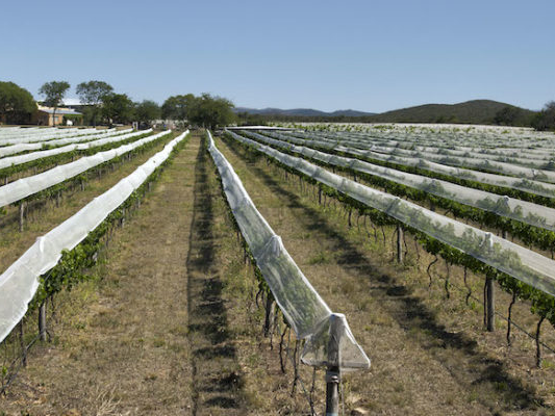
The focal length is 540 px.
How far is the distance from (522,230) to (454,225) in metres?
2.47

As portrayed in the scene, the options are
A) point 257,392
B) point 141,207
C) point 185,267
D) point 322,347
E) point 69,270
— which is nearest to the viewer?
point 322,347

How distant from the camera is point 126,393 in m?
6.10

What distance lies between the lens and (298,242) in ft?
45.5

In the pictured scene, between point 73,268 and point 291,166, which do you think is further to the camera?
point 291,166

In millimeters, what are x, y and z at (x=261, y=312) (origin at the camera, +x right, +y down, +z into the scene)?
(-287, 1716, 8964)

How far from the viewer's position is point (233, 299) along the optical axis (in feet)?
31.2

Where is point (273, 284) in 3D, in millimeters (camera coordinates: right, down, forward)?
(-80, 981, 7031)

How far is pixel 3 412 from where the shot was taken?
5.42 m

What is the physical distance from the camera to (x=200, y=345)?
7.53 meters

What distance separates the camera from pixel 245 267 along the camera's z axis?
11.3 m

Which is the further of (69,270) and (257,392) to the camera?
(69,270)

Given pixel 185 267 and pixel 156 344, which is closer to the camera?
pixel 156 344

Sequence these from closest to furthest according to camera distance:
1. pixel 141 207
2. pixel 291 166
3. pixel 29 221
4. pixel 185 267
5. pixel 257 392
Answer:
pixel 257 392 < pixel 185 267 < pixel 29 221 < pixel 141 207 < pixel 291 166

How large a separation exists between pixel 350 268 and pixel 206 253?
3.26 m

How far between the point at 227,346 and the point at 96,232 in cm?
423

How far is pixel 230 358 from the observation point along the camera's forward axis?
23.7ft

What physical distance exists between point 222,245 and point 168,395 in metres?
7.22

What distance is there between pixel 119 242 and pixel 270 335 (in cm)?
649

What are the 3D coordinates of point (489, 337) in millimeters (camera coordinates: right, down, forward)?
(2960, 1858, 8444)

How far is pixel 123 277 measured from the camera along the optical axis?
10512 millimetres

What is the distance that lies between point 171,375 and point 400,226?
6.92 metres

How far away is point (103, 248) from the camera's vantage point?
12299mm
